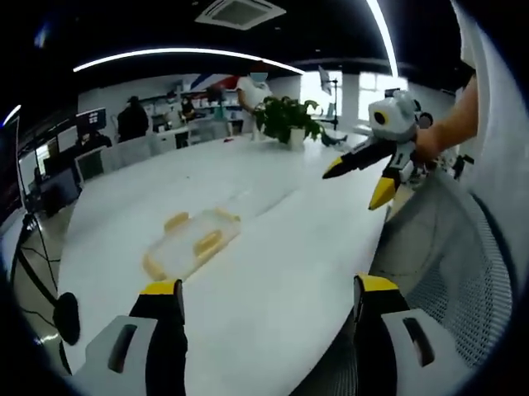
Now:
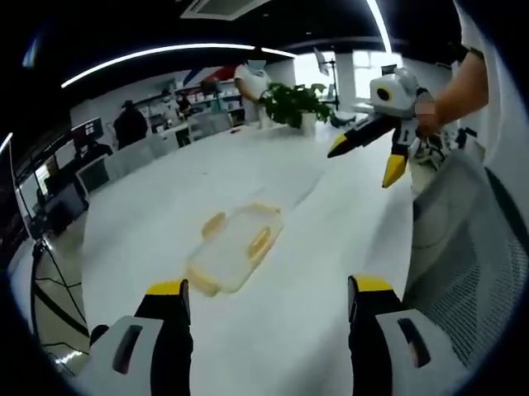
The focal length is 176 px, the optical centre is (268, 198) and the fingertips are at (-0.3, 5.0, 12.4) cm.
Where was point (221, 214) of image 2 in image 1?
[183, 214]
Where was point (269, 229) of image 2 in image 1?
[220, 233]
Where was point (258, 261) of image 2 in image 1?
[205, 260]
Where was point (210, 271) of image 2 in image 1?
[162, 262]
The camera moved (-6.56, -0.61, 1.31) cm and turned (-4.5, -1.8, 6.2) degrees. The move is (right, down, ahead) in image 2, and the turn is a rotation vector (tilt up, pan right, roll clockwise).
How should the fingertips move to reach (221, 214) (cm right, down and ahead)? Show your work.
Same point in image 1: (183, 214)
Lens distortion: too large to triangulate
Depth by eye ~ 30.9 cm
Right of the camera ~ -8.6 cm
Down from the camera ~ 2.9 cm
From the fingertips = (right, down, depth) - fingertips = (-8.6, 2.9, 30.9) - (-0.3, 5.0, 12.4) = (-8.3, -2.1, 18.5) cm
Between the fingers? no
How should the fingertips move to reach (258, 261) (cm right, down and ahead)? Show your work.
Same point in image 1: (205, 260)
Lens distortion: too large to triangulate
Depth by eye ~ 24.4 cm
Right of the camera ~ -1.5 cm
Down from the camera ~ 9.2 cm
From the fingertips = (right, down, depth) - fingertips = (-1.5, 9.2, 24.4) - (-0.3, 5.0, 12.4) = (-1.2, 4.2, 12.0) cm
Between the fingers? no
